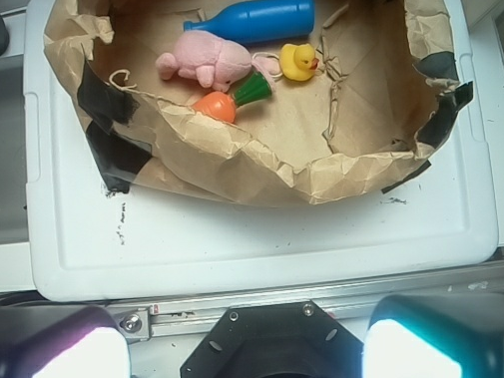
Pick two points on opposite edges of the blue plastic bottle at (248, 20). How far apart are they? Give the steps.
Actual span ≈ 3.3 cm
Edge pixels: (246, 1), (252, 42)
Span in the image = √((252 − 246)² + (42 − 1)²) = 41 px
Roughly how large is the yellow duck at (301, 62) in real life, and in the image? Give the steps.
Actual span ≈ 3.2 cm
Edge pixels: (279, 62), (317, 62)
Span in the image = 317 − 279 = 38 px
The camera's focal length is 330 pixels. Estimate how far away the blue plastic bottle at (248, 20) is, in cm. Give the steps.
Depth = focal length × actual span ÷ span in the image = 330 × 3.3 ÷ 41 = 26.6 cm
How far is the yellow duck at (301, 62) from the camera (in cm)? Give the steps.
Depth = focal length × actual span ÷ span in the image = 330 × 3.2 ÷ 38 = 27.8 cm
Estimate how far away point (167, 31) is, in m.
0.29
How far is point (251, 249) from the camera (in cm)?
28.3
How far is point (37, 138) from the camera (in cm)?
28.5
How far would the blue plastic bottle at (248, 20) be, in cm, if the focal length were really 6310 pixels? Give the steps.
Depth = focal length × actual span ÷ span in the image = 6310 × 3.3 ÷ 41 = 507.9 cm
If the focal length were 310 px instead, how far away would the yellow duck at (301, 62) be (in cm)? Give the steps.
Depth = focal length × actual span ÷ span in the image = 310 × 3.2 ÷ 38 = 26.1 cm
